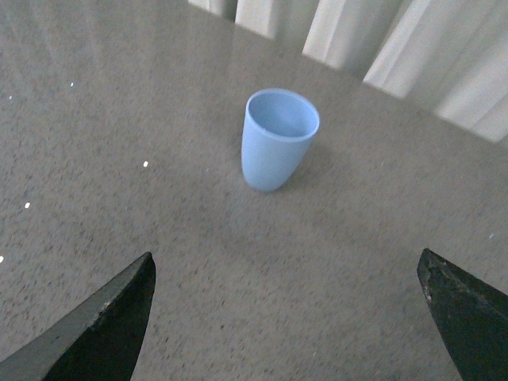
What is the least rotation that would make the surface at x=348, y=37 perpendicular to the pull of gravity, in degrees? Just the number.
87
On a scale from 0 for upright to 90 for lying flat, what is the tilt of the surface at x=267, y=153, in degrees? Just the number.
7
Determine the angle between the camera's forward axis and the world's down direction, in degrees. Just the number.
39
